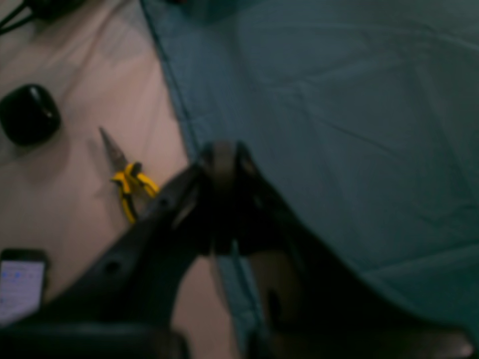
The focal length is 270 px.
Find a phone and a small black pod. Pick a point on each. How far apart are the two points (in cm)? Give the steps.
Phone: at (20, 284), depth ~ 38.0 cm
Small black pod: at (29, 114), depth ~ 37.5 cm
Difference in the image plane ~ 24.1 cm
Depth difference = 38.0 - 37.5 = 0.5 cm
Distance = sqrt(difference in the image plane**2 + depth difference**2) = sqrt(24.1**2 + 0.5**2) = 24.1 cm
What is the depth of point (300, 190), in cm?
34.4
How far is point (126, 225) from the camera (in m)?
0.373
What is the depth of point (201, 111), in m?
0.377
